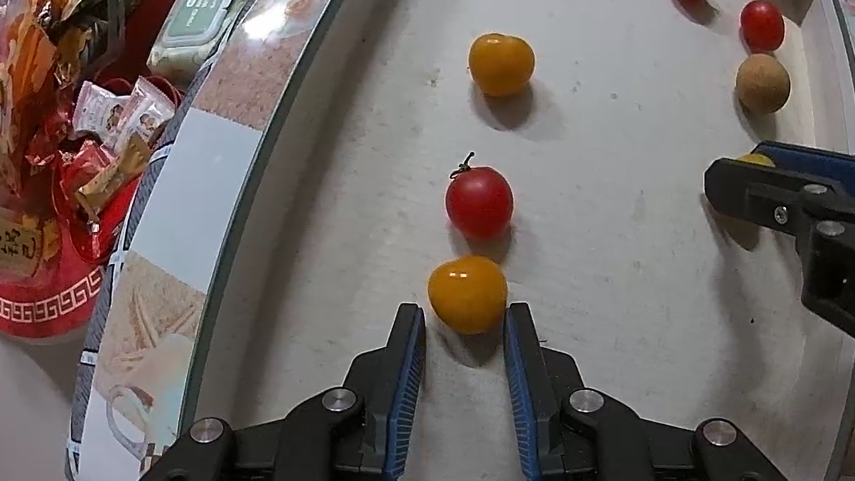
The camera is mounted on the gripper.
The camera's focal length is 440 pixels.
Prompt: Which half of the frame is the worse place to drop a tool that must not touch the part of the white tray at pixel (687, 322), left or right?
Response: right

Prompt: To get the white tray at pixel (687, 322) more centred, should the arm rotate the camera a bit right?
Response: yes

